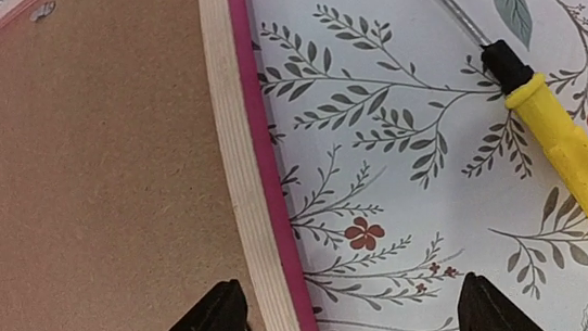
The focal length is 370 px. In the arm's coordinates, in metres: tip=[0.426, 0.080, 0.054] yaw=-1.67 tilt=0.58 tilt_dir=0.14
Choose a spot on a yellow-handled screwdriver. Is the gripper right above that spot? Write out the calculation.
Yellow-handled screwdriver: at (561, 157)
Spot straight below the gripper: (368, 255)
Error right in the image ≈ 0.075 m
Error up in the image ≈ 0.037 m
Image right, in the arm's axes = (cos(yaw), sin(yaw)) = (cos(-1.67), sin(-1.67)) = (-0.099, -0.995)
Image up, in the arm's axes = (-sin(yaw), cos(yaw)) = (0.995, -0.099)
Move = error right · image right + error up · image up = 0.075 · (-0.099, -0.995) + 0.037 · (0.995, -0.099) = (0.029, -0.078) m
Goal = tip + move = (0.426, 0.080) + (0.029, -0.078) = (0.455, 0.002) m
Distance to move = √(0.029² + (-0.078)²) = 0.083 m
Lined up (within 0.02 m)? 0.083 ≥ 0.02, so no
